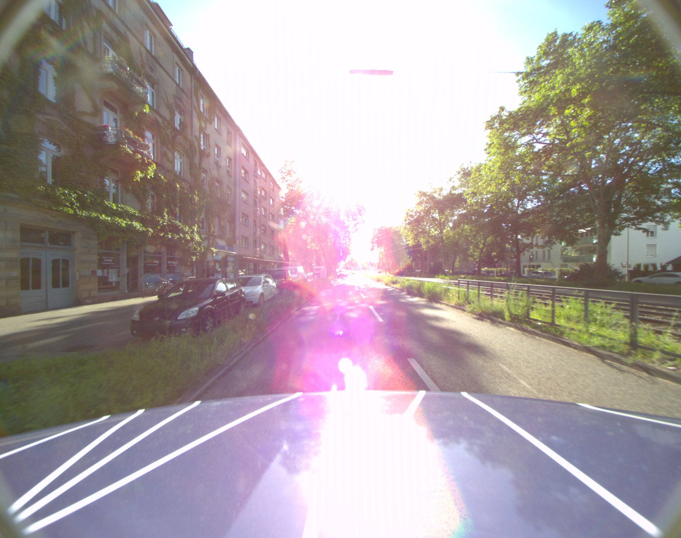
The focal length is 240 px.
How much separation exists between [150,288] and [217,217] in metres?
10.5

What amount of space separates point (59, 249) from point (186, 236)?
7.70 meters

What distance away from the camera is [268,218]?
39836 mm

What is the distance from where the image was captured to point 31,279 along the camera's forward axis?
11.4 meters

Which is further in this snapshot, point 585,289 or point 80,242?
point 585,289

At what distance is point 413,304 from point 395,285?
9544 mm

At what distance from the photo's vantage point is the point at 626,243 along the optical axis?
118 ft

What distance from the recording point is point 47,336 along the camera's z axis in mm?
6923

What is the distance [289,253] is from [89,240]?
45.4 metres

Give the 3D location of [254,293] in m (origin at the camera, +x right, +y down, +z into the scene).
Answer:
(-3.72, 1.08, 10.43)

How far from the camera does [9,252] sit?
342 inches

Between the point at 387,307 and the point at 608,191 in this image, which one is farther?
the point at 608,191

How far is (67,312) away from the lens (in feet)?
33.3

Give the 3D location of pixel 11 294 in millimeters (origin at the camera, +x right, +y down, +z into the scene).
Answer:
(-11900, 925, 8751)

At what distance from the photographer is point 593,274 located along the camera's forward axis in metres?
22.9

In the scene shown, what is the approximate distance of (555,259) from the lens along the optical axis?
4527cm

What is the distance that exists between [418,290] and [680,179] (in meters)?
29.3

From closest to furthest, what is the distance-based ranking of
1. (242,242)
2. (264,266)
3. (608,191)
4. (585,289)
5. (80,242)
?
(80,242) → (585,289) → (608,191) → (242,242) → (264,266)

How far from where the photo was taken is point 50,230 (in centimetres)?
991

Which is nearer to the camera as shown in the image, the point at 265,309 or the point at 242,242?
the point at 265,309

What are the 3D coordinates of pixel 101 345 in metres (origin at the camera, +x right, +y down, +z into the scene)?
(-6.17, 1.97, 6.22)

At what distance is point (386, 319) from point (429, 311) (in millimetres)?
2374

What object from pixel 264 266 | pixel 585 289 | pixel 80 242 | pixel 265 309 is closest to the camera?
pixel 265 309
